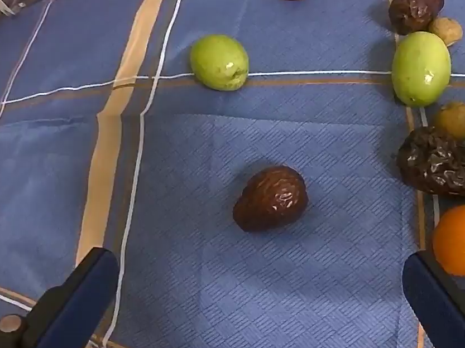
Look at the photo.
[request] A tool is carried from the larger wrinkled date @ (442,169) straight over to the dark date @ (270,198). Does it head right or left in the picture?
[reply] left
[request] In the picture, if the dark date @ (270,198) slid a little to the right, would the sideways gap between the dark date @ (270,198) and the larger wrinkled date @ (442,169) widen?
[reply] no
